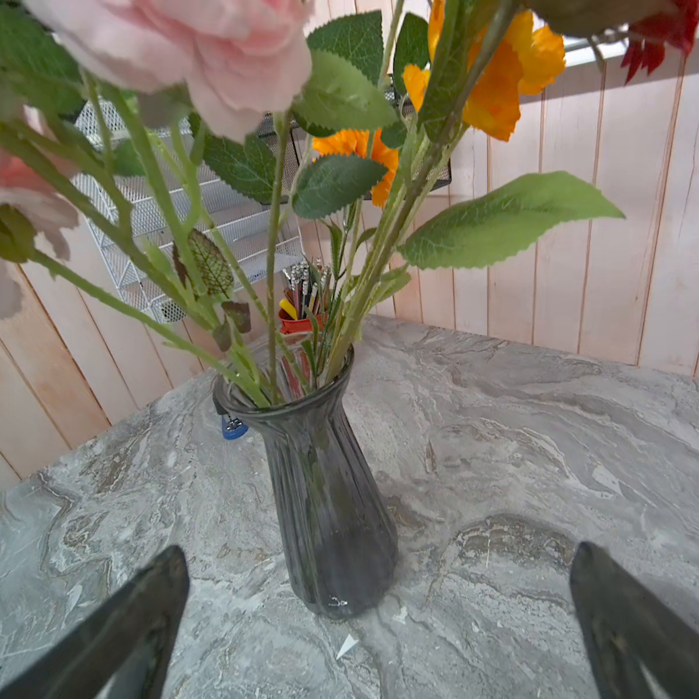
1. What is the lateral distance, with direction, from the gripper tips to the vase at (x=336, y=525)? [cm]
The lateral move that lines the hand up with the vase at (x=336, y=525) is 3.7cm to the left.
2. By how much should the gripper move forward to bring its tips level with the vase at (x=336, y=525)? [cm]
The remaining forward travel before the fingers are even with the vase at (x=336, y=525) is 14.7cm.
